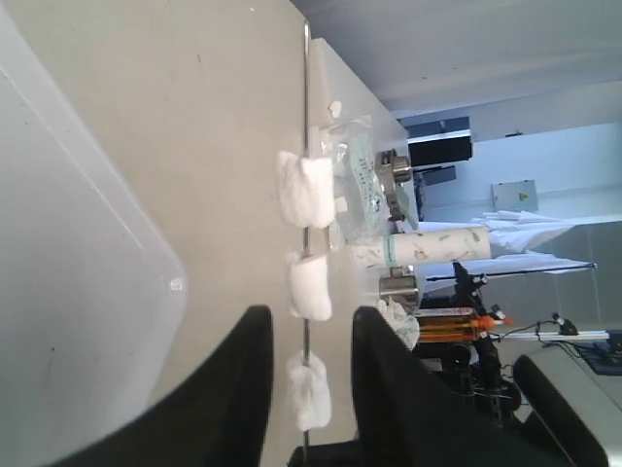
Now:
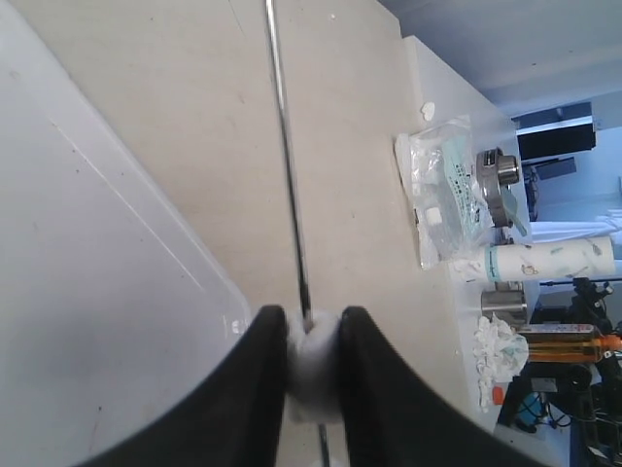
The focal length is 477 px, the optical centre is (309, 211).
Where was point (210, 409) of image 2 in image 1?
on the gripper
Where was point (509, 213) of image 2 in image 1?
[402, 208]
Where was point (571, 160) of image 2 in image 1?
[452, 168]
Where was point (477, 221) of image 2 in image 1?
[377, 211]
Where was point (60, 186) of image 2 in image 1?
[13, 135]
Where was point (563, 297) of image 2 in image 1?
[445, 290]
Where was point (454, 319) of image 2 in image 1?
[357, 301]
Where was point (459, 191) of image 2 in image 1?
[363, 182]
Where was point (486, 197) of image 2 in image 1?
[383, 191]
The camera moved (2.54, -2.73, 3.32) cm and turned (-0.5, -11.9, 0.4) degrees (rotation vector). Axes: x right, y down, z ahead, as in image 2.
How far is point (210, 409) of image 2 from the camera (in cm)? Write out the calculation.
Match in image 1: it moves with the camera, so can't triangulate
Depth by eye ≈ 7.3 cm
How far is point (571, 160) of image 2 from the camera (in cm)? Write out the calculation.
Match in image 1: (452, 168)
Lens distortion: small
Corrected for the turn = (452, 168) rotated by (0.5, 11.9, -0.4) degrees = (569, 158)
Disparity in x = 569 − 571 = -2 px, too small to triangulate
Depth by eye ≈ 551.2 cm
